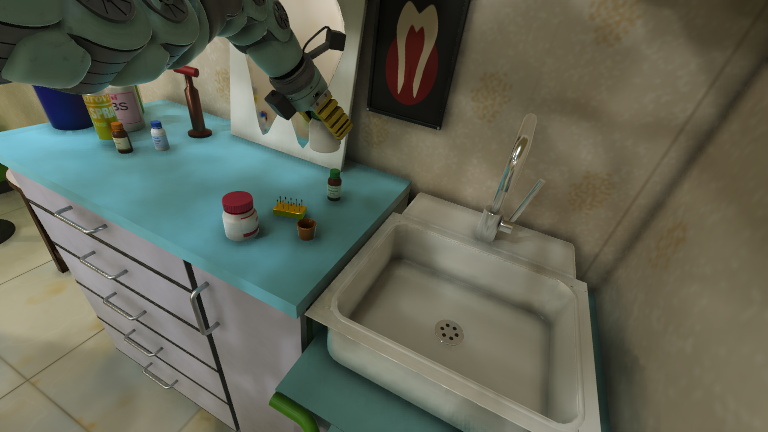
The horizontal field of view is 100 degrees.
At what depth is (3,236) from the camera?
1685mm

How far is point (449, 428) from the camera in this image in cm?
48.0

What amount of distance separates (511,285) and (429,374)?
315mm

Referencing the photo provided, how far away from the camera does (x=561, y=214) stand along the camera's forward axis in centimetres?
70.8

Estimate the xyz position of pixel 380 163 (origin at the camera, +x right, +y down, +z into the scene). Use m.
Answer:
(-0.009, -0.138, 0.846)

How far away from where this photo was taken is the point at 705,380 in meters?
0.370

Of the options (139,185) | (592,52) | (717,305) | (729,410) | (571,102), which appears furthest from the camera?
(139,185)

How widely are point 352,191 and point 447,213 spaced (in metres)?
0.230

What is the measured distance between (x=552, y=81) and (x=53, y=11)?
0.666 metres

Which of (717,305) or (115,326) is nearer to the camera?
(717,305)

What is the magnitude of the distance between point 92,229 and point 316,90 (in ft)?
1.891

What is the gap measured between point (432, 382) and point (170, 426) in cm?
115.0

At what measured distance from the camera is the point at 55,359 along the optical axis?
48.69 inches

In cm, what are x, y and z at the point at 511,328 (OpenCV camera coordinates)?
(25.0, 22.0, 62.9)

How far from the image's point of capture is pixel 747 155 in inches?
17.20

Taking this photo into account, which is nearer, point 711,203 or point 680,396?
point 680,396

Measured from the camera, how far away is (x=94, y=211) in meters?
0.621

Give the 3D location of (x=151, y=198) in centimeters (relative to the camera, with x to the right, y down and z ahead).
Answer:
(-46.0, -3.5, 63.5)

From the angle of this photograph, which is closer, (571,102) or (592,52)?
(592,52)

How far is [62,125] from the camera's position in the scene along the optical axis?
2.660 ft

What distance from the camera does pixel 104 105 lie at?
733 mm

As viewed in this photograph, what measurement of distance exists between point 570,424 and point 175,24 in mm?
581

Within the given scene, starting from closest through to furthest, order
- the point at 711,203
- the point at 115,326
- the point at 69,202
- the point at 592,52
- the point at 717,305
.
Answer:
the point at 717,305 → the point at 711,203 → the point at 592,52 → the point at 69,202 → the point at 115,326
